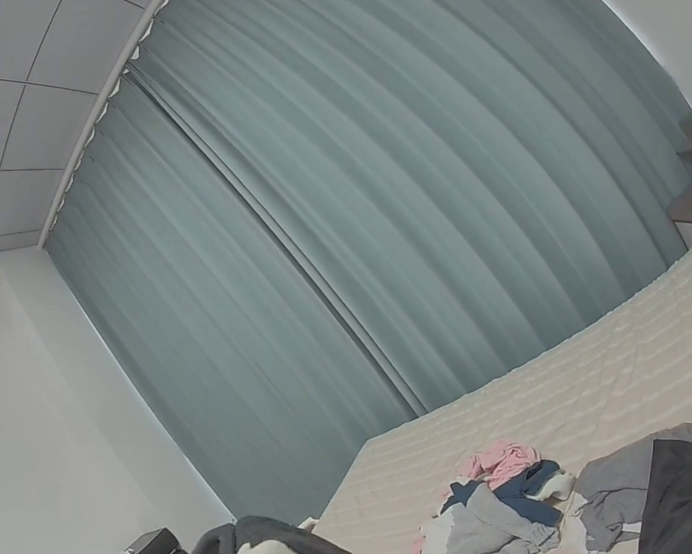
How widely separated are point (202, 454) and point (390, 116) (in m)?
2.242

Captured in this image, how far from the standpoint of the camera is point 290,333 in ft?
5.974

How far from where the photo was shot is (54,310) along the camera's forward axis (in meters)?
2.065

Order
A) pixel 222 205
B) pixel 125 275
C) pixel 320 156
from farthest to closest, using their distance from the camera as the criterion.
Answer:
pixel 125 275, pixel 222 205, pixel 320 156

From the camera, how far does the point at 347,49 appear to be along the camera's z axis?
152.4 centimetres

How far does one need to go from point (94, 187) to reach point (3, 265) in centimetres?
98.1

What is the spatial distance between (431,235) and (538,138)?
57.1 centimetres

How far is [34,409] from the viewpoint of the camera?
1.779 metres

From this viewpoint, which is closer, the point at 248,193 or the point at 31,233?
the point at 248,193

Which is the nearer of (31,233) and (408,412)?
(408,412)

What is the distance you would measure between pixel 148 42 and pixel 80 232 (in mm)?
1381

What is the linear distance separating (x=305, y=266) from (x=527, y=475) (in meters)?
1.275

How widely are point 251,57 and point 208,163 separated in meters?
0.573

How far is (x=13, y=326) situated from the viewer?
1931 mm

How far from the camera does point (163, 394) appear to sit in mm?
2145

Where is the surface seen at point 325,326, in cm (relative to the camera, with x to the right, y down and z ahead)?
(-9.1, 23.2, 175.8)

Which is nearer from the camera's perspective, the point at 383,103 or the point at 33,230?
the point at 383,103

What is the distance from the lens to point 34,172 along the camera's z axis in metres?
1.810

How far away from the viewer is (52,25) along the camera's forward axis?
127.5cm

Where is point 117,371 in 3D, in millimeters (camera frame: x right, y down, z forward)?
(-1601, 650, 2189)

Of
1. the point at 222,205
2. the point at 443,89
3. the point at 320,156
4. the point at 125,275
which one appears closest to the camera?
the point at 443,89

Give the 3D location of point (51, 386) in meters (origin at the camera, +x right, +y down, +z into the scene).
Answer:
(-1.997, 0.721, 1.884)

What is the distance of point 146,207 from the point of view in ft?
6.410
